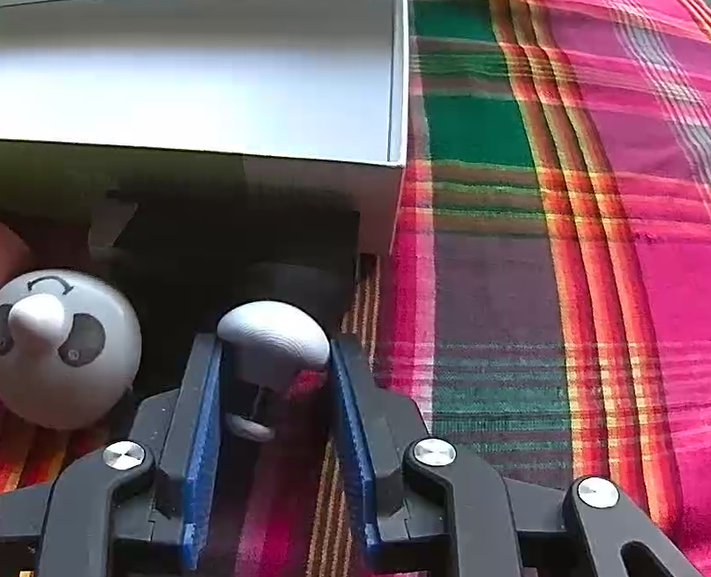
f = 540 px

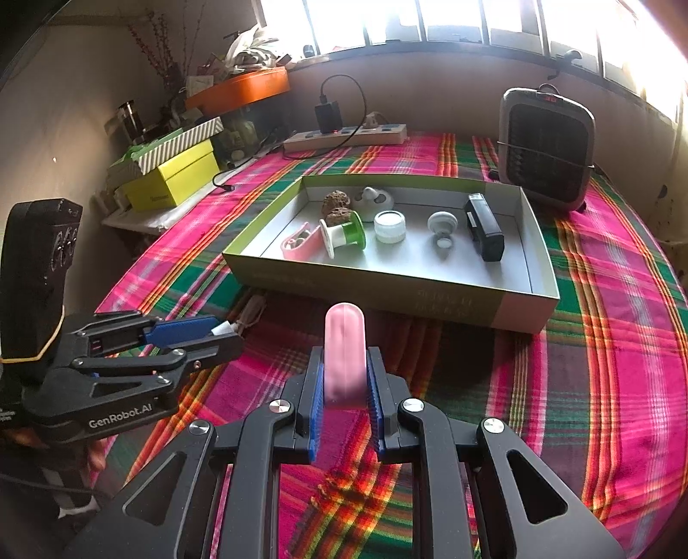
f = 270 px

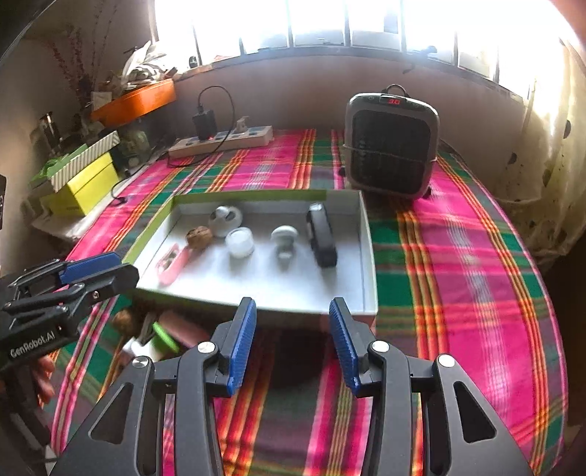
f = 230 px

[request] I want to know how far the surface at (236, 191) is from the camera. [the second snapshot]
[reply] 39.7 cm
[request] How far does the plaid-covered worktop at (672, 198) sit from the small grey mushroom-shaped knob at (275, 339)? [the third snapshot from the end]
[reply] 14.8 cm
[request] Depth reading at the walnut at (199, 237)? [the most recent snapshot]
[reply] 22.5 cm
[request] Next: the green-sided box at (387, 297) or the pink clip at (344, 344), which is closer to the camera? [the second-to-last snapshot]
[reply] The pink clip
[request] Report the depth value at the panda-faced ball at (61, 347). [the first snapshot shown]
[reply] 11.0 cm
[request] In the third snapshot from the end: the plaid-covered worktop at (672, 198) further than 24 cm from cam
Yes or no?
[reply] No
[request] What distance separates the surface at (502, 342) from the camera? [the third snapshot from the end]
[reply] 13.9 cm
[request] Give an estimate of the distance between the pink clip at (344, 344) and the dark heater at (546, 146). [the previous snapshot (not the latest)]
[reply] 28.3 cm
